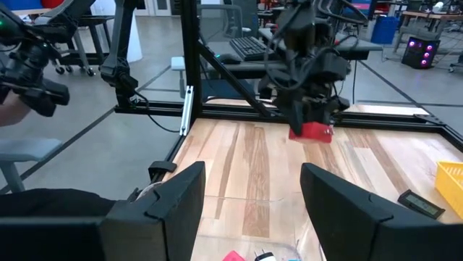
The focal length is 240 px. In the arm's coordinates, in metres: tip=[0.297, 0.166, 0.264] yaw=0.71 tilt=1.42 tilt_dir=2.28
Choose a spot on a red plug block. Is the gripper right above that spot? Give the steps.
Red plug block: at (317, 131)
Spot straight below the gripper: below the image
Error right in the image ≈ 0.127 m
Error up in the image ≈ 0.249 m
Image right, in the arm's axes = (cos(yaw), sin(yaw)) = (cos(0.71), sin(0.71)) = (0.758, 0.652)
Image up, in the arm's axes = (-sin(yaw), cos(yaw)) = (-0.652, 0.758)
Move = error right × image right + error up × image up = 0.127 × (0.758, 0.652) + 0.249 × (-0.652, 0.758) = (-0.066, 0.272) m
Goal = tip + move = (0.297, 0.166) + (-0.066, 0.272) = (0.231, 0.438) m
Distance to move = √((-0.066)² + 0.272²) = 0.280 m
Lined up (within 0.02 m)? 0.280 ≥ 0.02, so no
